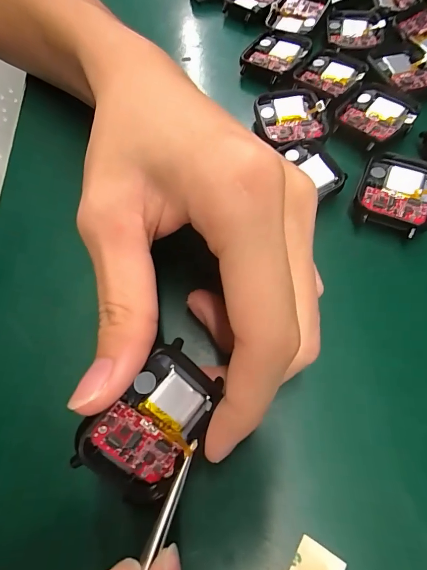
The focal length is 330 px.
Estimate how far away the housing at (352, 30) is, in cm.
22.4
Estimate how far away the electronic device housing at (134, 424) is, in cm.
11.4
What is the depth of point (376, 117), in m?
0.184
